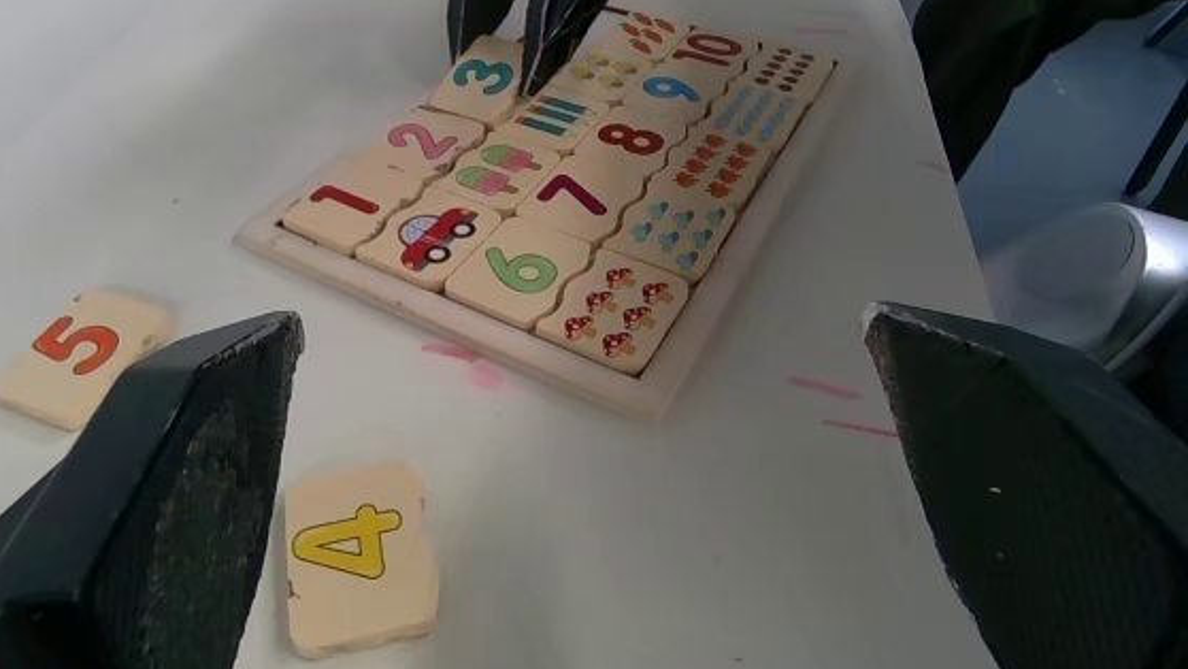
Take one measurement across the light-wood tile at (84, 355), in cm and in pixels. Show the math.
Actual span ≈ 4.0 cm
Endpoints: (25, 415), (140, 300)
Apparent span = √((140 - 25)² + (415 - 300)²) = 163 px
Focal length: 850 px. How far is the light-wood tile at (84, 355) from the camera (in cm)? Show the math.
Distance from the camera = focal length × actual span / apparent span = 850 × 4.0 / 163 = 20.9 cm
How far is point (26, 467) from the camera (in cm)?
18.9
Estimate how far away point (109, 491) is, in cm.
6.1
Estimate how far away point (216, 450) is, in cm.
7.5
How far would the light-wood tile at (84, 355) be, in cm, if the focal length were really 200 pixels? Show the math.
Distance from the camera = focal length × actual span / apparent span = 200 × 4.0 / 163 = 4.9 cm
